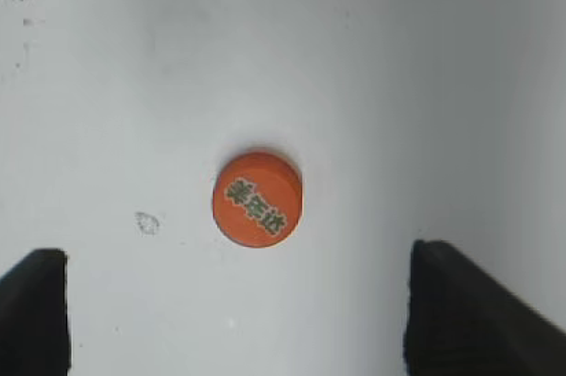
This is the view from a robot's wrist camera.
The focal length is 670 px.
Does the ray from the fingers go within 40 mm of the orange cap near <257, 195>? yes
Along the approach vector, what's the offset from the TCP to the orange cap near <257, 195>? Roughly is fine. approx. 9 cm
